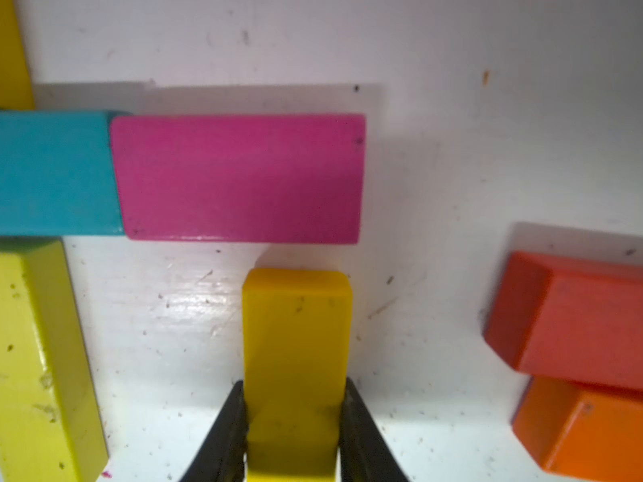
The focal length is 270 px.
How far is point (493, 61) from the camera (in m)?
0.067
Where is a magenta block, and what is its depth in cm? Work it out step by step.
Position in the image: (218, 178)
Edge pixels: (116, 179), (362, 179)
Apparent size = 362 - 116 = 246 px
Real size: about 6.0 cm
Depth = focal length * real size / apparent size = 270 * 6.0 / 246 = 6.6 cm
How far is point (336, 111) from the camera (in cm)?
7.2
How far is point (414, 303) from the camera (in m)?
0.087
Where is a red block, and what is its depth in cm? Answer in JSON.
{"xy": [580, 323], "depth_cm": 7.1}
